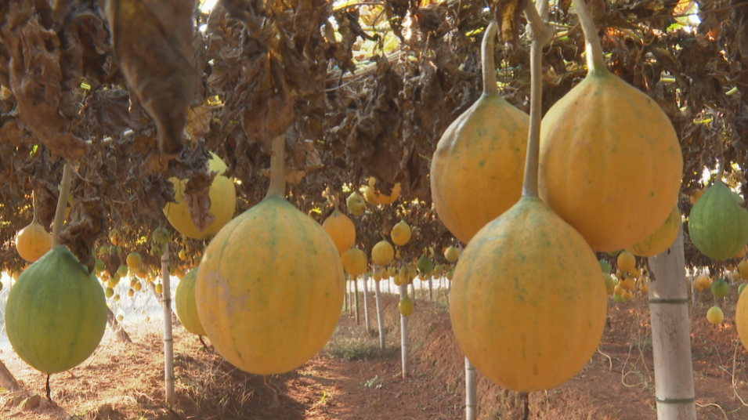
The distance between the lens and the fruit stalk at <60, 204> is 78cm.
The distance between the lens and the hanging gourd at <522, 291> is 48cm.
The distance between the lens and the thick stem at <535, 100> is 50cm.
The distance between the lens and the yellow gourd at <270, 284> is 56cm.
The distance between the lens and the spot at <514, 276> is 48cm.
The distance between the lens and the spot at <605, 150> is 51cm.
